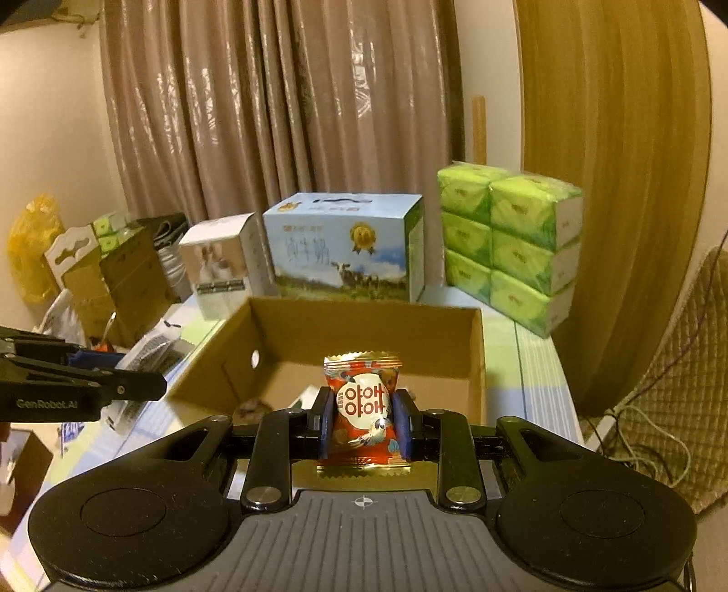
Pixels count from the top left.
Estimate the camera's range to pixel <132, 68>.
1084 millimeters
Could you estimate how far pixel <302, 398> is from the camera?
438 millimeters
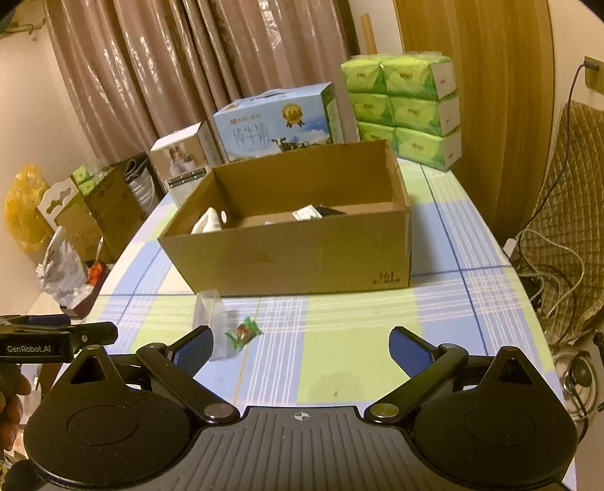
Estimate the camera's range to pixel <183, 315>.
419 millimeters
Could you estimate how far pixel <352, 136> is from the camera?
1288 millimeters
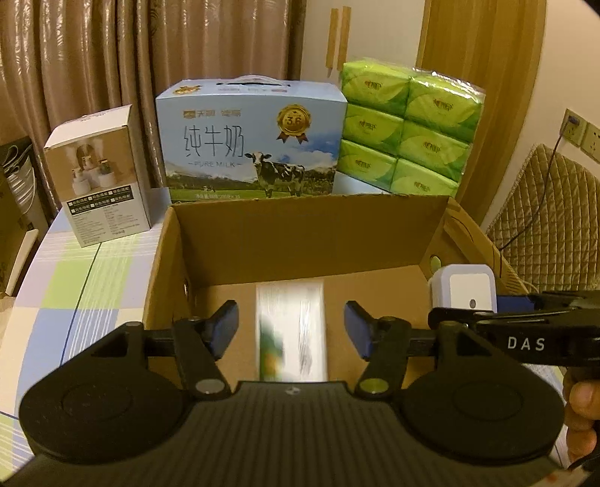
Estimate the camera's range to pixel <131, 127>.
310 millimeters
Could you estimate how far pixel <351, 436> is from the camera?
44 millimeters
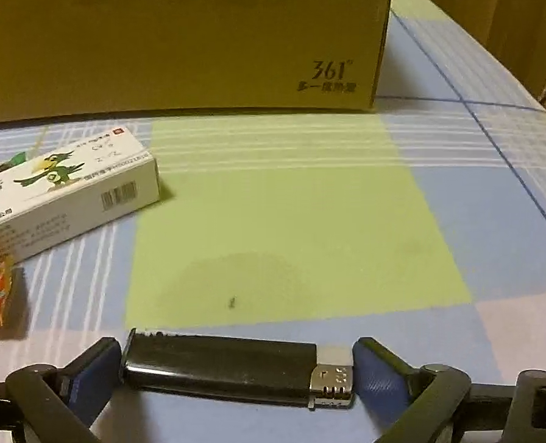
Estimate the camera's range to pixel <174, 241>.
200 millimeters
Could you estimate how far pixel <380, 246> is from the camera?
205 millimeters
